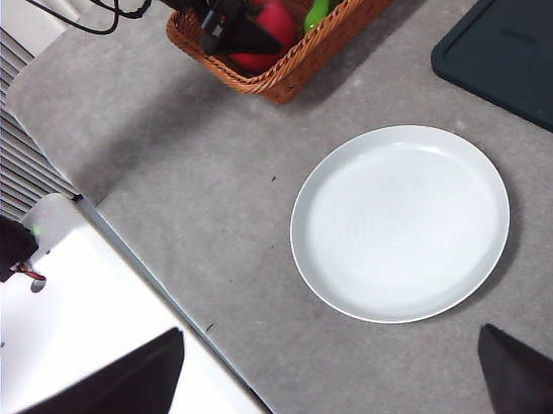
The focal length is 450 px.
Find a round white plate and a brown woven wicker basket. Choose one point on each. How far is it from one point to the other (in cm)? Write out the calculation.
Round white plate: pixel (398, 227), depth ≈ 39.6 cm
Brown woven wicker basket: pixel (281, 81), depth ≈ 44.7 cm
Gap in the image plane ≈ 18.0 cm
Depth gap = 44.7 − 39.6 = 5.1 cm
Straight-line distance = √(gap in the image plane² + depth gap²) = √(18.0² + 5.1²) = 18.7 cm
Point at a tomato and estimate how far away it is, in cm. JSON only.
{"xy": [273, 15], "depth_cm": 48.0}
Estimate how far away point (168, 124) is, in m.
0.55
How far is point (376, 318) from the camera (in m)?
0.36
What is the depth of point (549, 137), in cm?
39.4
